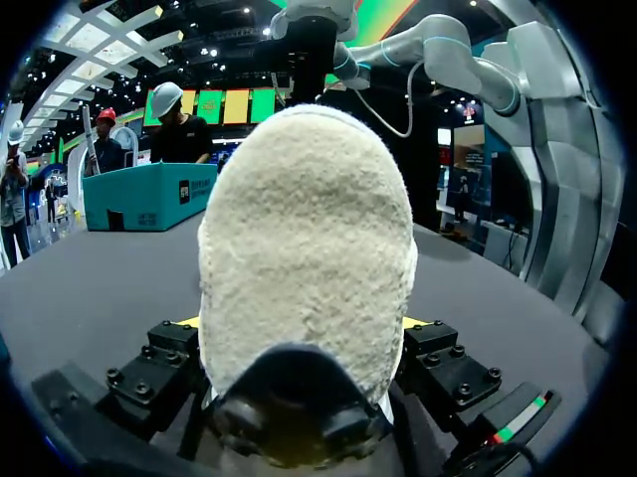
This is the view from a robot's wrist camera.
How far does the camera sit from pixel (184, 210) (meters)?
Its depth is about 0.437 m.

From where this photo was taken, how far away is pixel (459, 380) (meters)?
It's 0.041 m away.

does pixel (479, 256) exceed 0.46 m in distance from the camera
no

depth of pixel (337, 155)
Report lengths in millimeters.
Around 52 mm.

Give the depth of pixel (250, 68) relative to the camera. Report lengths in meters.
3.980 m, roughly.

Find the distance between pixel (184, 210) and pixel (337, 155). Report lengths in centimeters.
They're about 49.8 cm apart.

